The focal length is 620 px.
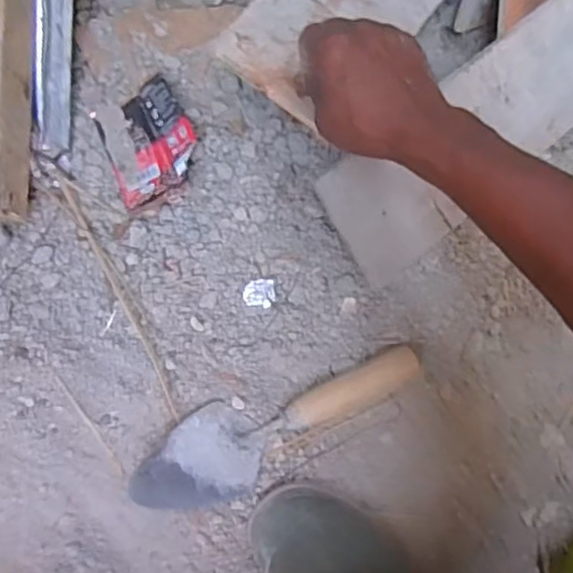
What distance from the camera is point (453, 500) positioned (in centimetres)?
60.5

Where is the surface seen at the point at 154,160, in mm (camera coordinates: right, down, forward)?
(-122, -116, 579)

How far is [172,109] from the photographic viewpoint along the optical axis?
56.7 cm

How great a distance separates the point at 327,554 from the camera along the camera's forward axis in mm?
544

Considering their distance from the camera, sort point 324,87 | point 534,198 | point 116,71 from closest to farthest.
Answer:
point 534,198, point 324,87, point 116,71

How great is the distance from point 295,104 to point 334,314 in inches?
8.20

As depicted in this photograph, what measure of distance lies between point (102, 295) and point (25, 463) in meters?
0.167

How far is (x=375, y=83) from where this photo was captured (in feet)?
1.328

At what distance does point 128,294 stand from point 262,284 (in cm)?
12.7

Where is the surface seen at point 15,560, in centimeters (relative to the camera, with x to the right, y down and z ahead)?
(-23.9, 24.3, 53.8)

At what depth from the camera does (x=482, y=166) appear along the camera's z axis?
1.229ft

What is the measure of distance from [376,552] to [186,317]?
288 mm

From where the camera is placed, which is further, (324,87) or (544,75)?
(544,75)

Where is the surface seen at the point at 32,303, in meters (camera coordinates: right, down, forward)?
(-0.232, 0.016, 0.568)

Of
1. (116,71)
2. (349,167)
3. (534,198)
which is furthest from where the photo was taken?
(116,71)

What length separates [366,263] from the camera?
58.6 cm

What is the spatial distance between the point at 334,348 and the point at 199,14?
34.7 centimetres

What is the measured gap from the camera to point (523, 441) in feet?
2.072

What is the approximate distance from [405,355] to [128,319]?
0.858 feet

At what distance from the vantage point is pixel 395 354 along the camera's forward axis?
580 mm

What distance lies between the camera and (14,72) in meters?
0.531

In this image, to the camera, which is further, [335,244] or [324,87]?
[335,244]

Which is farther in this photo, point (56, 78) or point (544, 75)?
point (544, 75)
